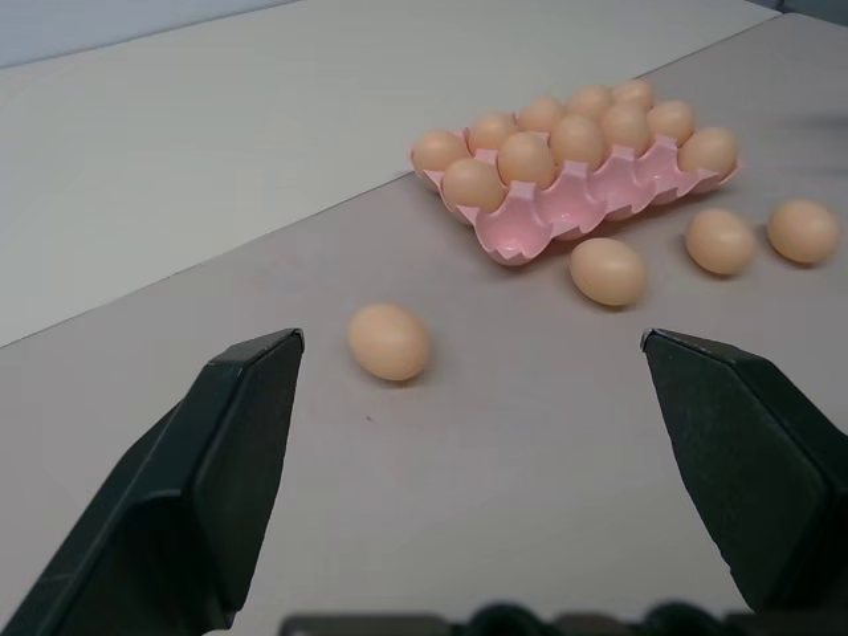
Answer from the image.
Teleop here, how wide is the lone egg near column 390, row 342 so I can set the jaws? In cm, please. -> Approximately 4 cm.
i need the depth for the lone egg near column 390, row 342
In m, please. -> The camera is 0.26 m from the lone egg near column 390, row 342.
